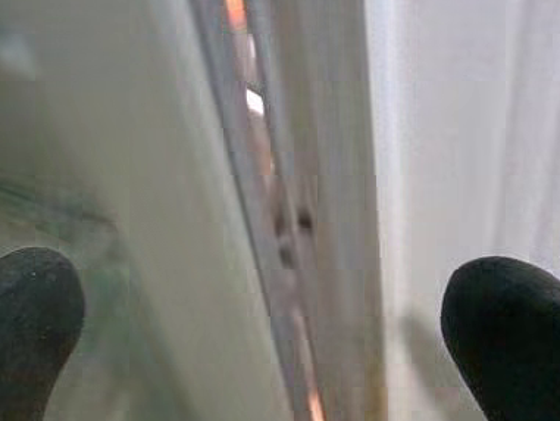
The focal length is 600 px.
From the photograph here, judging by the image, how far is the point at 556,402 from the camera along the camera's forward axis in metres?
0.074

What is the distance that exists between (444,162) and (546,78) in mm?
52

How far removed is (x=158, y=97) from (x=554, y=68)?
141 mm

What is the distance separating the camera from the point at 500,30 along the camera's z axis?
0.510 ft

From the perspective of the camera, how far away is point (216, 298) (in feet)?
1.006

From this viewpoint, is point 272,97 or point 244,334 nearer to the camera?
point 272,97

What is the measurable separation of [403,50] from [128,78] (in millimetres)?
106

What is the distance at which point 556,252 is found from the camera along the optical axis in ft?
0.580

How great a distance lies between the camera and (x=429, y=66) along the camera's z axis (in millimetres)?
183

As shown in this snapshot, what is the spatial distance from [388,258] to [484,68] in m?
0.100

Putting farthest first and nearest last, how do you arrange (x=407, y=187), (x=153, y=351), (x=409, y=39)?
(x=153, y=351) → (x=407, y=187) → (x=409, y=39)

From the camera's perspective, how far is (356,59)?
19.5 cm

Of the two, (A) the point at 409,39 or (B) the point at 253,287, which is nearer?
(A) the point at 409,39

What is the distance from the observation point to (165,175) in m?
0.260

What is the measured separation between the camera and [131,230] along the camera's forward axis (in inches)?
11.87

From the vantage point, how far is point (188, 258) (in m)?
0.294

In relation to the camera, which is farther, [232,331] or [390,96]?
[232,331]

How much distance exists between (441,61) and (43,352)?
0.140 metres

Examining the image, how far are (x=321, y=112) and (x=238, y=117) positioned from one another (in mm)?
32

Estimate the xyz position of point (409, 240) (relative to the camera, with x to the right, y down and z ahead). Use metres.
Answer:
(0.049, 0.012, 0.236)

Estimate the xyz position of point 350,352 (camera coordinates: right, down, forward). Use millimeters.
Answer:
(35, 71, 300)

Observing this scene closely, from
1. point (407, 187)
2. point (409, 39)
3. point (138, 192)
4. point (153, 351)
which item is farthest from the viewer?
point (153, 351)

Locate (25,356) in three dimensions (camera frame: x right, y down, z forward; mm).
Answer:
(-34, 19, 75)
